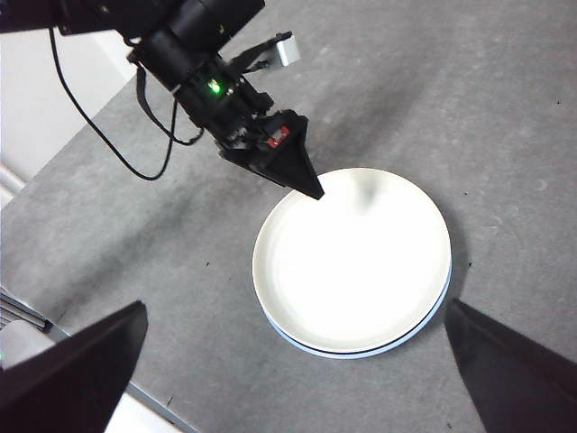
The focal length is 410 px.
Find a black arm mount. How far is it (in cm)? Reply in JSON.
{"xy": [183, 33], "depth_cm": 30.2}
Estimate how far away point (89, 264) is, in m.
0.57
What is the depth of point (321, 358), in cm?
39.2
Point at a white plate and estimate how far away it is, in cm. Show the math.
Pixel: (352, 265)
Edges: (264, 311), (439, 213)
Span in pixels = √((439 − 264)² + (311 − 213)²) = 201 px
Actual span ≈ 20.0 cm
Distance from the camera = focal length × actual span / span in pixels = 410 × 20.0 / 201 = 40.8 cm
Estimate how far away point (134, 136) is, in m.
0.73
